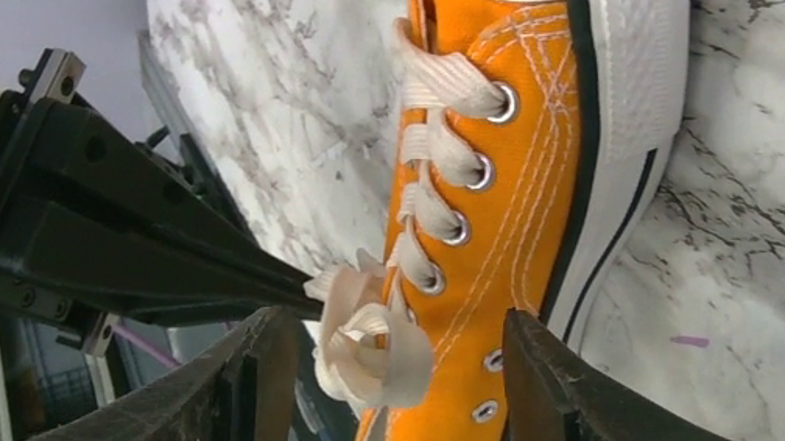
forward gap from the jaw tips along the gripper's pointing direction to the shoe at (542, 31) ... 3.8 centimetres.
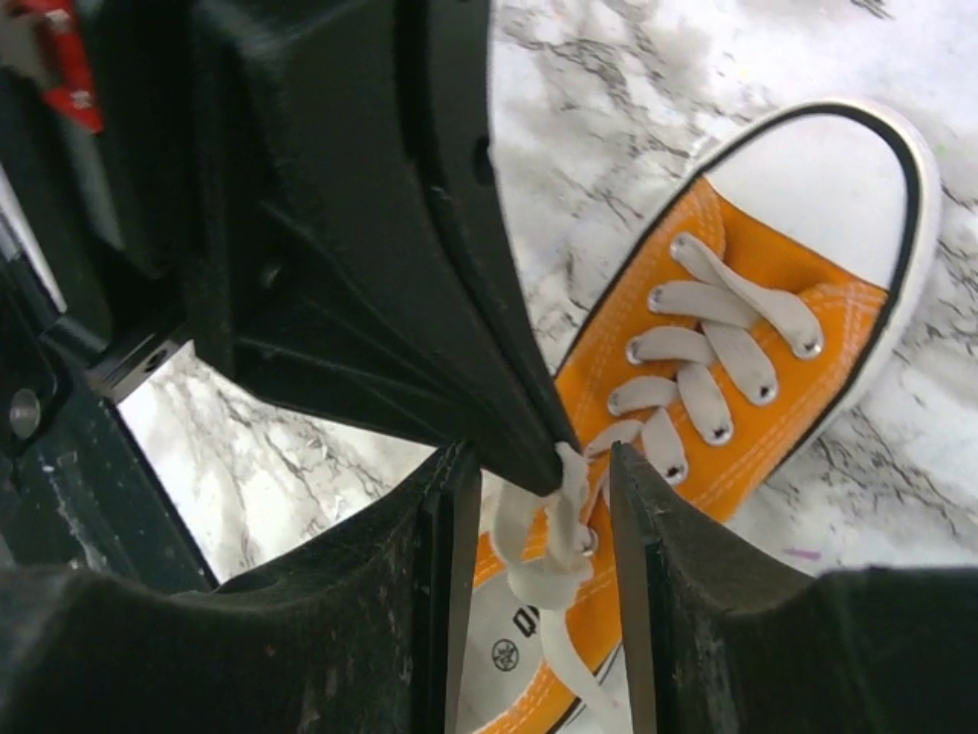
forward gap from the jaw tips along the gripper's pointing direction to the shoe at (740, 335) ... 4.4 centimetres.
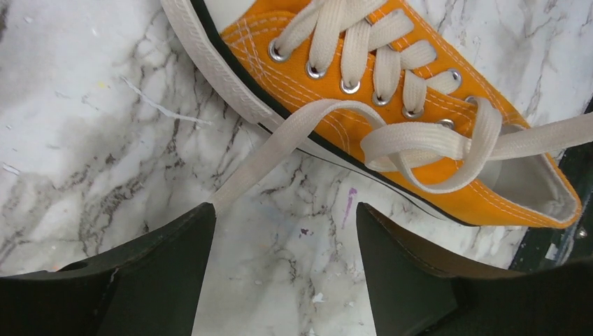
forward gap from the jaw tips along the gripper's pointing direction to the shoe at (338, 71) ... 3.3 centimetres.
